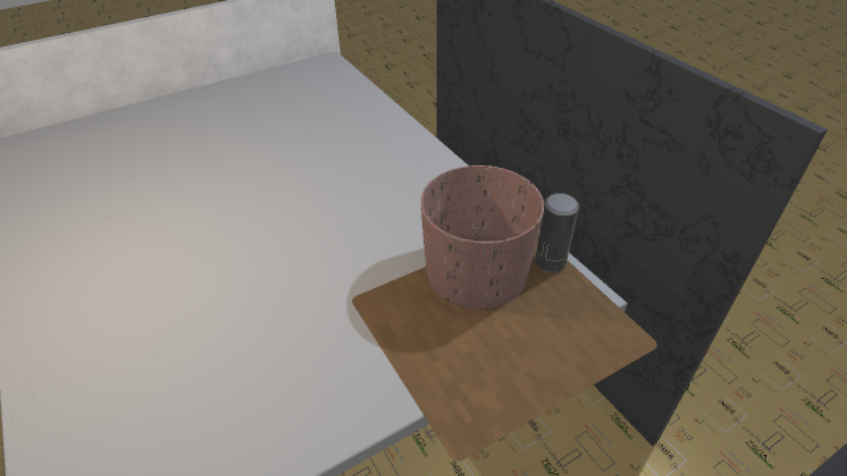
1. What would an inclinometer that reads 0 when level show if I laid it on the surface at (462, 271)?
87°
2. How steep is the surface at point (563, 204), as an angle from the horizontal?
1°
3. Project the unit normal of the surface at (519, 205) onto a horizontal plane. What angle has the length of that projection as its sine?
87°
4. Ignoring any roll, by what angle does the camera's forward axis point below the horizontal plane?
43°
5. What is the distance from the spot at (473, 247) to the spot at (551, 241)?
0.17 metres
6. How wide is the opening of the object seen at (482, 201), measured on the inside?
0.18 metres
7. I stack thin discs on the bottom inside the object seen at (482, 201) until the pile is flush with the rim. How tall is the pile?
0.14 metres
